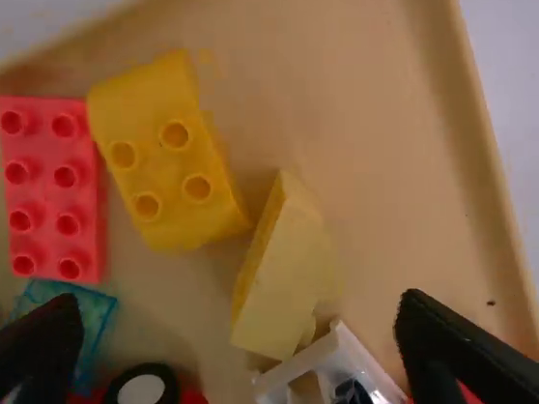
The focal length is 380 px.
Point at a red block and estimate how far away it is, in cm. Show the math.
Position in the image: (44, 193)
Endpoints: (45, 97), (62, 279)
Apparent span = sqrt((62 - 45)^2 + (279 - 97)^2) = 183 px
True span: about 6.4 cm
Distance from the camera = focal length * true span / apparent span = 380 * 6.4 / 183 = 13.3 cm
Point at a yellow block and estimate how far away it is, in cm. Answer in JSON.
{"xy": [153, 169], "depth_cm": 11.3}
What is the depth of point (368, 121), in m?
0.122
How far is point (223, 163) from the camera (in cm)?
11.6
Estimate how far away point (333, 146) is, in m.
0.125
